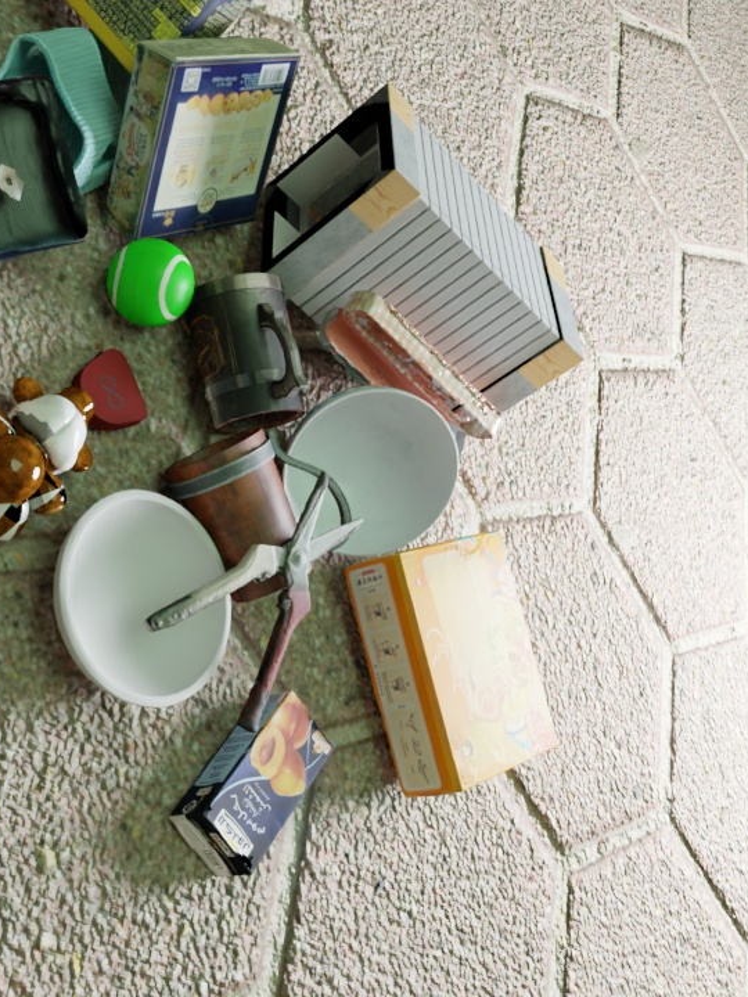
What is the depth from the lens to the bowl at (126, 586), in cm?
88.0
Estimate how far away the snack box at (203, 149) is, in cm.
98.0
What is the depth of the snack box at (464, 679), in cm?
106.6
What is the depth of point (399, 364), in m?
1.024
